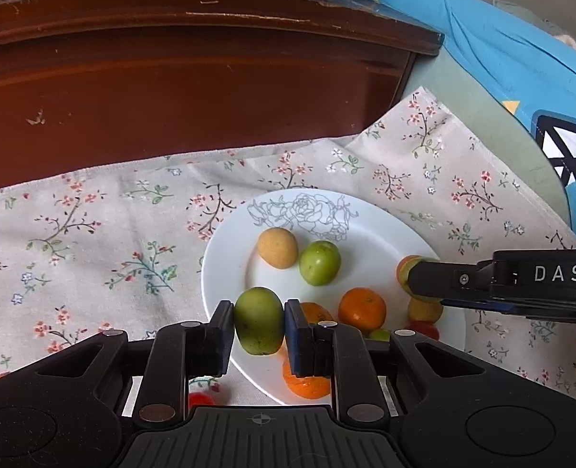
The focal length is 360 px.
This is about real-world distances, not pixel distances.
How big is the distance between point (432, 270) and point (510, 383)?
0.122m

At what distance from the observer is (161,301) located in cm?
22.2

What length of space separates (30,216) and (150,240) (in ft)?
0.348

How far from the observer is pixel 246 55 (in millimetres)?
265

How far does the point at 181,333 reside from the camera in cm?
9.7

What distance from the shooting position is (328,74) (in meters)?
0.322

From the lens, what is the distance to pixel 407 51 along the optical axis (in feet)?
1.127

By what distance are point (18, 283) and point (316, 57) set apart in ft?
1.017

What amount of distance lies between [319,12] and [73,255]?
0.267 m

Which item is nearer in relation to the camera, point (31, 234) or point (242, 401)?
point (242, 401)

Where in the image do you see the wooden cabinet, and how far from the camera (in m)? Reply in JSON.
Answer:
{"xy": [166, 93], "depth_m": 0.258}

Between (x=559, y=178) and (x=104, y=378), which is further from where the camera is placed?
(x=559, y=178)

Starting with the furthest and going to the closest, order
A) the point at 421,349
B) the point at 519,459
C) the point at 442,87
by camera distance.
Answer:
the point at 442,87 → the point at 421,349 → the point at 519,459

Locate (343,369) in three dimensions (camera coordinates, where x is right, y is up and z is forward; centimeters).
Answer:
(1.4, -3.2, 8.1)

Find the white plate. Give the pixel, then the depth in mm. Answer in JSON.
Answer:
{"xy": [223, 275], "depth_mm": 233}

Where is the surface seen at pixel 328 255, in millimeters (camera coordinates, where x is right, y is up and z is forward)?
(27, -15, 242)

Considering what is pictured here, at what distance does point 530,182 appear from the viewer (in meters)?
0.290

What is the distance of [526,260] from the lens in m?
0.115

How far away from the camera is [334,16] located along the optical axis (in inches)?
10.09
